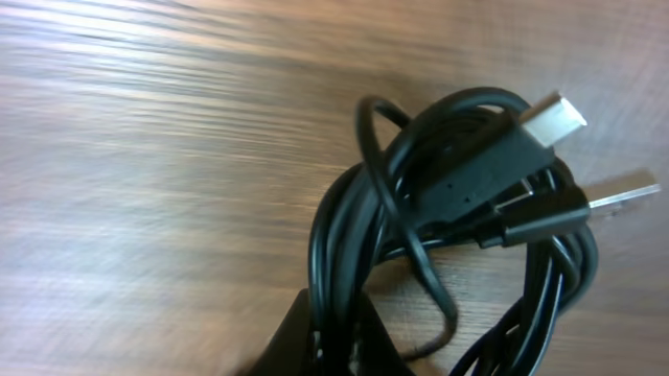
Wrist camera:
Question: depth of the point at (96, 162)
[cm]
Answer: 10.9 centimetres

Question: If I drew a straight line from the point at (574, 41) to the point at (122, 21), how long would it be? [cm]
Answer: 14.0 centimetres

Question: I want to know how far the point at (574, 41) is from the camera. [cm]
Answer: 10.9 centimetres

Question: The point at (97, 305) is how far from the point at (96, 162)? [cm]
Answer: 5.6 centimetres

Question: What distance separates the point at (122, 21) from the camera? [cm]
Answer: 9.7 centimetres

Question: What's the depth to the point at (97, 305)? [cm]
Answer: 12.6 centimetres

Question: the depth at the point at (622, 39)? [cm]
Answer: 11.0 centimetres

